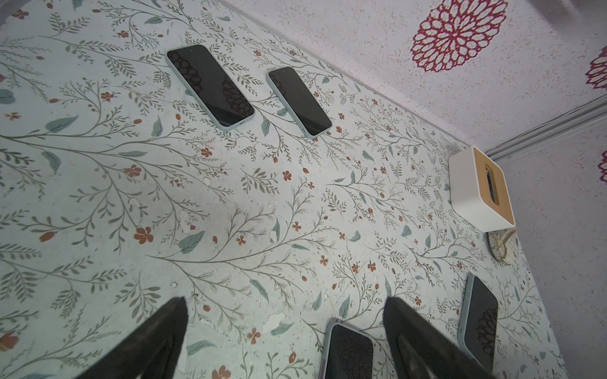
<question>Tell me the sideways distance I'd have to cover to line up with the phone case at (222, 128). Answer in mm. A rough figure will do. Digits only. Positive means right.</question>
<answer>-92</answer>
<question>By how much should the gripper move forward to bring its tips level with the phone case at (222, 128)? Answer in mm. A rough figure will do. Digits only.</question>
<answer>268</answer>
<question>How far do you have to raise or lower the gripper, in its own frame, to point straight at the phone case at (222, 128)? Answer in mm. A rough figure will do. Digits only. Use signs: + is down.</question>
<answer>-18</answer>
